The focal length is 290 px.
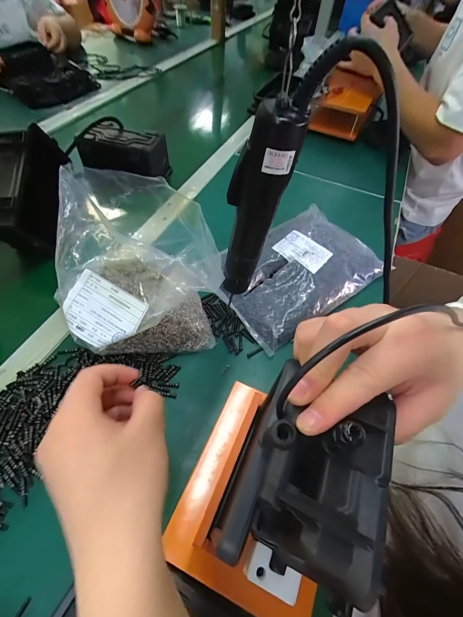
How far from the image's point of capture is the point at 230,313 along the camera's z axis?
426 mm

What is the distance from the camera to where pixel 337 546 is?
0.421 feet

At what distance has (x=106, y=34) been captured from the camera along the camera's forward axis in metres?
1.14

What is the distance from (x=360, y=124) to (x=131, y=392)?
2.620ft

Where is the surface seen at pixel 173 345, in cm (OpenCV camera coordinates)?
(-7.5, 4.7, 37.2)

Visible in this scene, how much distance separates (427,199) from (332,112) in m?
0.35

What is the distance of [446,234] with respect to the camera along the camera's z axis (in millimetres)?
1071

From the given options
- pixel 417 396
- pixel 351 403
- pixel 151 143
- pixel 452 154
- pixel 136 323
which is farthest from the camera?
pixel 452 154

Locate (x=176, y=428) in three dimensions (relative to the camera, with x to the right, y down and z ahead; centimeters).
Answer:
(-6.3, 13.8, 33.3)

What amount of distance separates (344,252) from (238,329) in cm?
22.3

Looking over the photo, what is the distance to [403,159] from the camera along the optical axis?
741 mm

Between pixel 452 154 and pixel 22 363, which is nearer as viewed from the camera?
pixel 22 363

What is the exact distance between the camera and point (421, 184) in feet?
2.51

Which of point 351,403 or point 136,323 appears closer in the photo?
point 351,403

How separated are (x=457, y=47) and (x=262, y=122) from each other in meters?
0.66

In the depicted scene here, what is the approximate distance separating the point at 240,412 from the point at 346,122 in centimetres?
73.9

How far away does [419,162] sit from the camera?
732mm

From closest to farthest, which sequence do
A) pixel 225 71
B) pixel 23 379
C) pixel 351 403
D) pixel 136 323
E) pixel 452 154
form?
pixel 351 403 → pixel 136 323 → pixel 23 379 → pixel 452 154 → pixel 225 71

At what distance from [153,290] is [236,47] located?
7.405 ft

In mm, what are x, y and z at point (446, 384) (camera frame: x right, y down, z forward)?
(123, 44, 166)

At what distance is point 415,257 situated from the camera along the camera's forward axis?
1.05 metres

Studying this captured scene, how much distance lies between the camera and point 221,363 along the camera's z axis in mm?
385

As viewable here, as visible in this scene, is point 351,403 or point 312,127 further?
point 312,127
